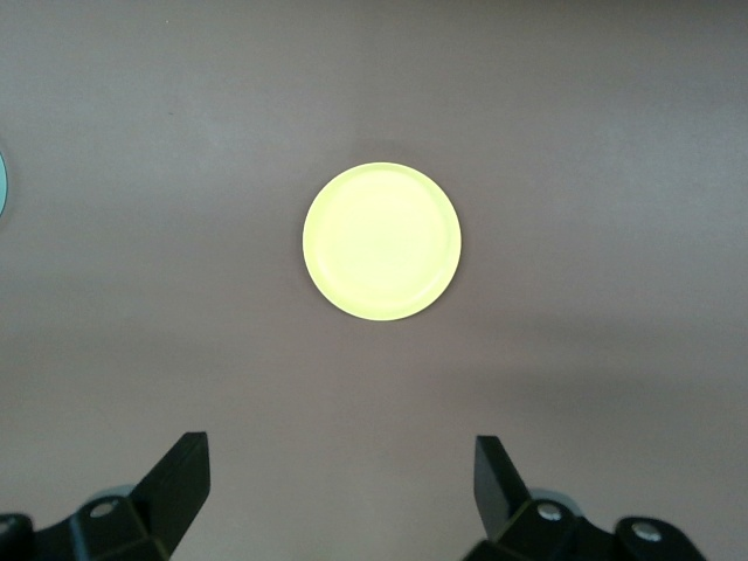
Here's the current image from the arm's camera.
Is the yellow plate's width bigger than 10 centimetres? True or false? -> True
